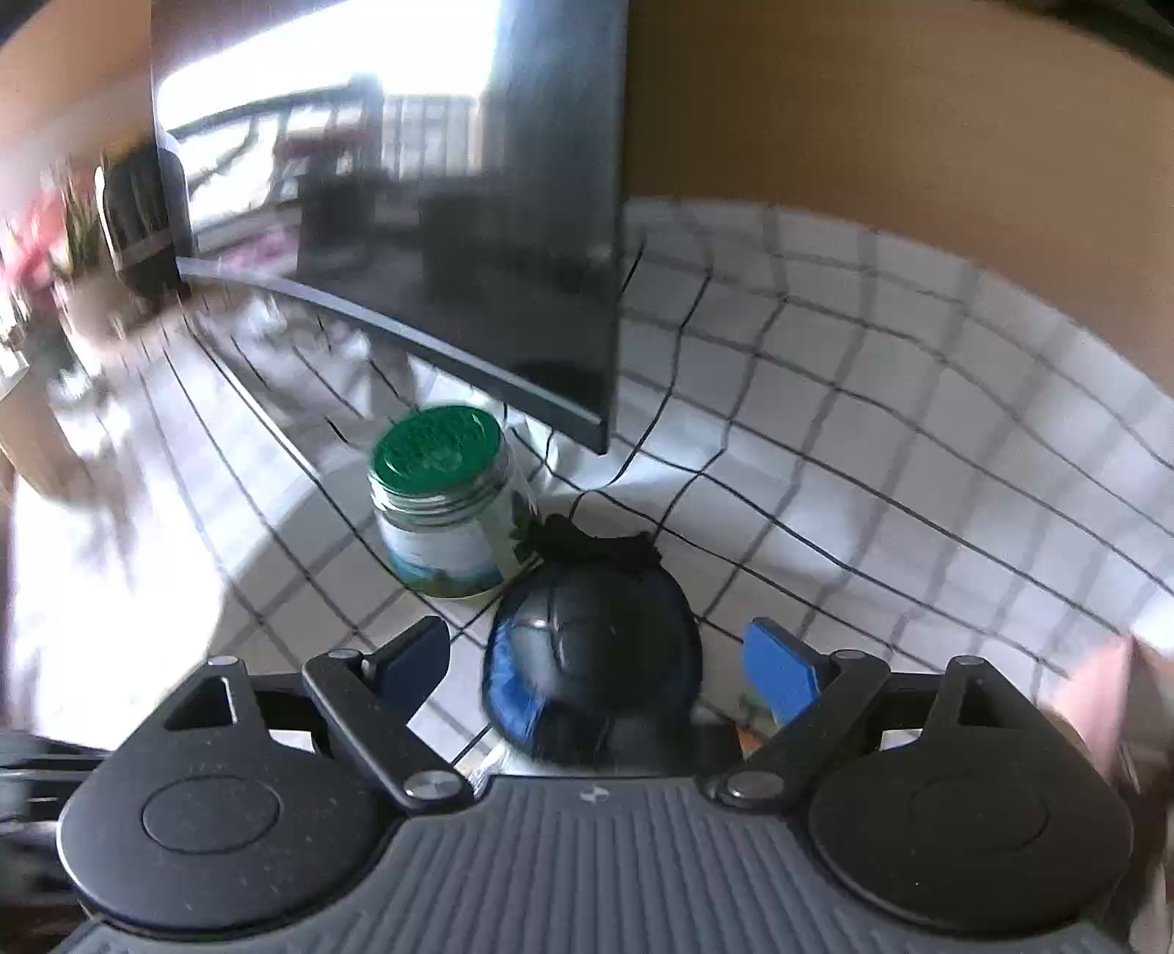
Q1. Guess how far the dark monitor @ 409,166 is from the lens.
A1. That's 20.7 cm.

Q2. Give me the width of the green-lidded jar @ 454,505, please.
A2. About 6.9 cm, judging by the image.

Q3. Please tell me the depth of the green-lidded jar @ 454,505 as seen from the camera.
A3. Close to 22.8 cm.

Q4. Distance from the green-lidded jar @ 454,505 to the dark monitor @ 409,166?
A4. roughly 15.7 cm

